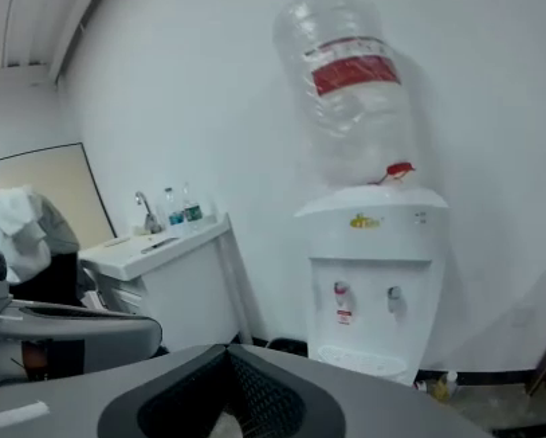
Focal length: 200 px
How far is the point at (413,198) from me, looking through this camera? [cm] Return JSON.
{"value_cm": 34.3}
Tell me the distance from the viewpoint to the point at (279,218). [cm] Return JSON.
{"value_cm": 71.0}
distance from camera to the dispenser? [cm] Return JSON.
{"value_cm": 41.5}
